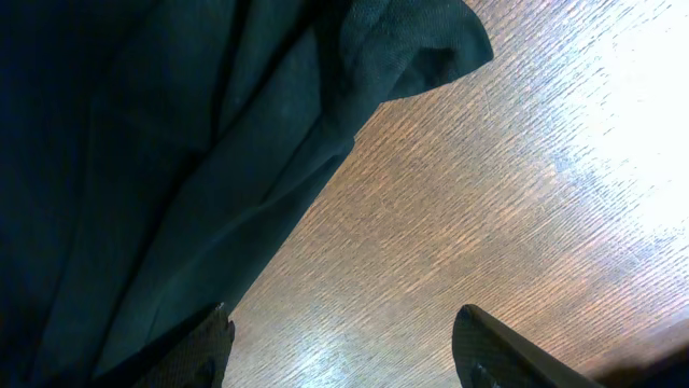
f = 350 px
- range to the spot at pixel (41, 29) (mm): 167
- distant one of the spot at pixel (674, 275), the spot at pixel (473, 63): spot at pixel (674, 275)
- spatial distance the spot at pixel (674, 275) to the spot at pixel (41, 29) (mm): 339
